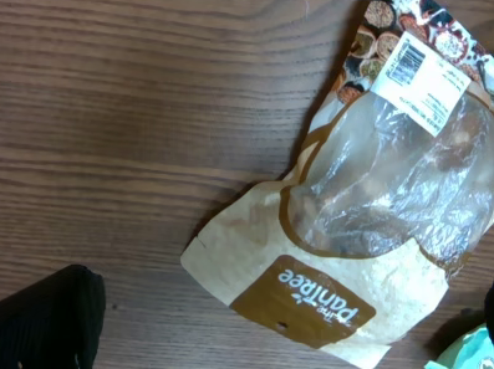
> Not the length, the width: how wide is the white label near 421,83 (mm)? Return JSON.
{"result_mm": 44}
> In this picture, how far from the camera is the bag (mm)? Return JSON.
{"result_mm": 222}
